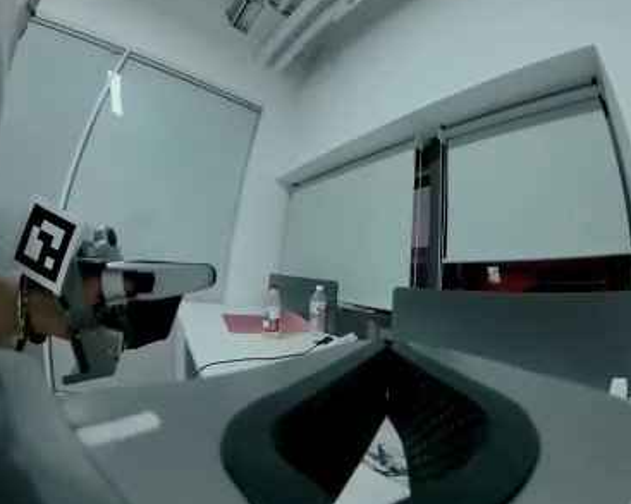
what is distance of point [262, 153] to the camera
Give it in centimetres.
Depth: 205.4 cm.

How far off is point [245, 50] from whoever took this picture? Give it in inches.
The depth is 75.6 in.

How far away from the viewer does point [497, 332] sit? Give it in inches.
21.5 in.

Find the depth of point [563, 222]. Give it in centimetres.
It's roughly 58.4 cm from the lens.

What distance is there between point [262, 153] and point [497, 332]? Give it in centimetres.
About 202.0 cm.

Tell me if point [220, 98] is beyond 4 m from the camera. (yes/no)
no

